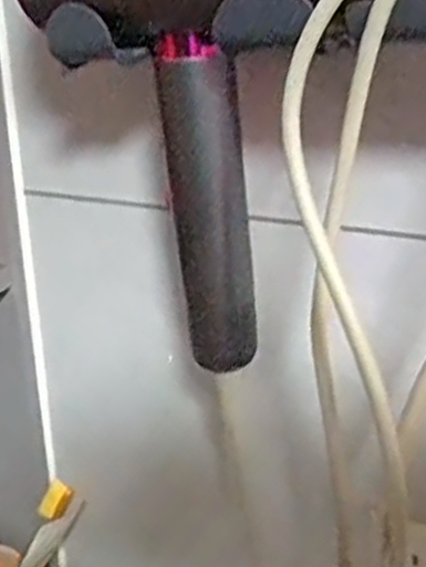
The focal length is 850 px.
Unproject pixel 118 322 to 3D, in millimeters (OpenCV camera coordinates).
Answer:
(-58, 24, 522)

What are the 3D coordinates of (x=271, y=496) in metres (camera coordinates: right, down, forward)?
(0.034, 0.125, 0.509)

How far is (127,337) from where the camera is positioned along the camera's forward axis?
52.3 cm

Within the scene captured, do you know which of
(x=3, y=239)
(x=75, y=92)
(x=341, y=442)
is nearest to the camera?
(x=341, y=442)

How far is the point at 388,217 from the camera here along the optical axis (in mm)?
412

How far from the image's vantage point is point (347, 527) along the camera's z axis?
396 millimetres

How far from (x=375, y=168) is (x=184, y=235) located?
0.10 meters

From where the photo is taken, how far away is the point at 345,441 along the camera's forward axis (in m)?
0.38

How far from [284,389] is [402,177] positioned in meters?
0.14

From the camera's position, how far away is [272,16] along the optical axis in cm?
31.5

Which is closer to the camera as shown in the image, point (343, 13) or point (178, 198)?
point (343, 13)

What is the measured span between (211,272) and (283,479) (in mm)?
151

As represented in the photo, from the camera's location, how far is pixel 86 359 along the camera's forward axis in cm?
54.6

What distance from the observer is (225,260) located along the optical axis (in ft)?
1.34

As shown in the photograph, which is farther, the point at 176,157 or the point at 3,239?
the point at 3,239

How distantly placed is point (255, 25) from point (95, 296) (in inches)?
9.56

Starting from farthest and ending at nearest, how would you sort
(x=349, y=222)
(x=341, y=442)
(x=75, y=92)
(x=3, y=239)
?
(x=3, y=239)
(x=75, y=92)
(x=349, y=222)
(x=341, y=442)

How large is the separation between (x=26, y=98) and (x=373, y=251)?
0.22 metres

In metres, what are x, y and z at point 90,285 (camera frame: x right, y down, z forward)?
(-0.076, 0.001, 0.520)

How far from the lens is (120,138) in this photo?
0.47 metres

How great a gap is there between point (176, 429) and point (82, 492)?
10.2 centimetres

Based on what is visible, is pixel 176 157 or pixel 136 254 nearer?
pixel 176 157

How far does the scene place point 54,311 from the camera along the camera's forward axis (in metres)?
0.54
